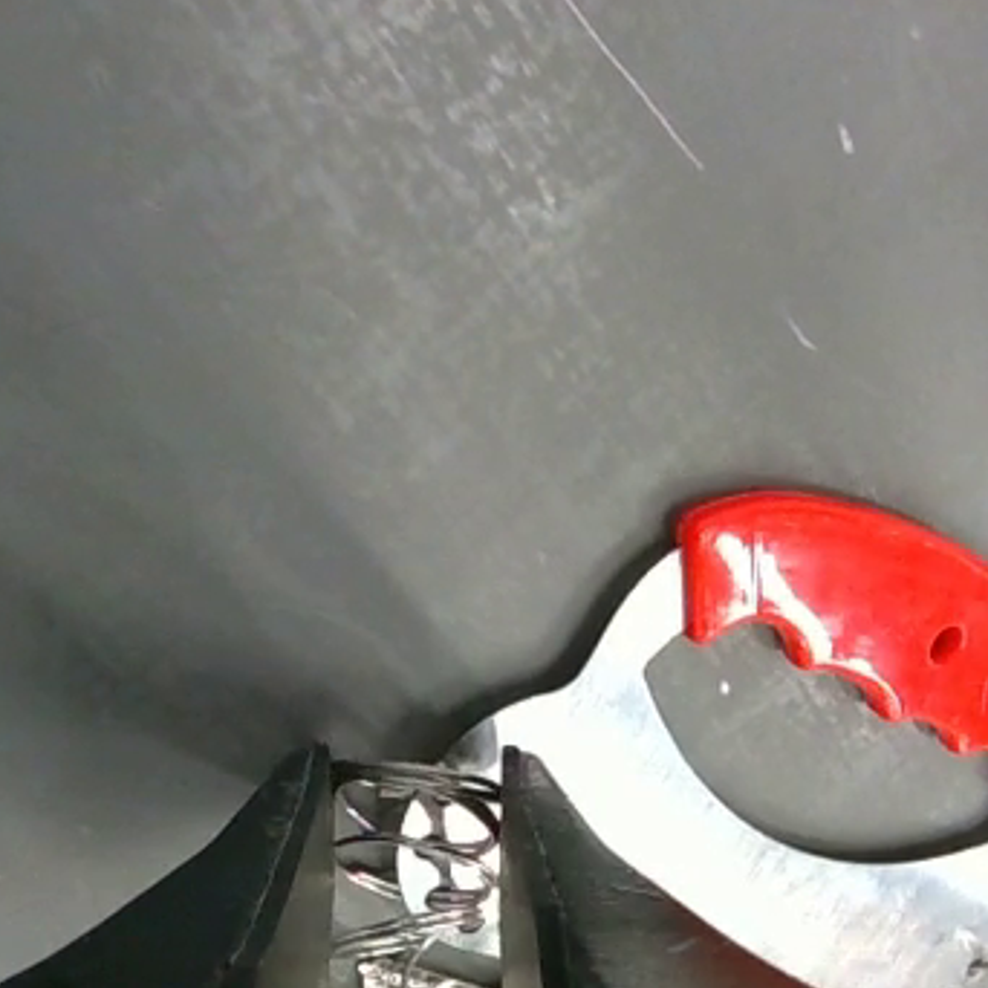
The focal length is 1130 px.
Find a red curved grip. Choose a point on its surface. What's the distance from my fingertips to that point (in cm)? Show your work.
Where the fingertips would meet: at (414, 782), depth ≈ 14.9 cm
Red curved grip: at (871, 599), depth ≈ 17.0 cm
Forward = object depth - fingertip depth = 17.0 - 14.9 = 2.1 cm
Right of the fingertips ≈ 6.9 cm
Down from the fingertips ≈ -2.5 cm
Distance = √(forward² + right² + down²) = √(2.1² + 6.9² + (-2.5)²) = 7.6 cm
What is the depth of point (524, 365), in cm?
13.7
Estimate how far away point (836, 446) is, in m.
0.162
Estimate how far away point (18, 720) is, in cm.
13.2
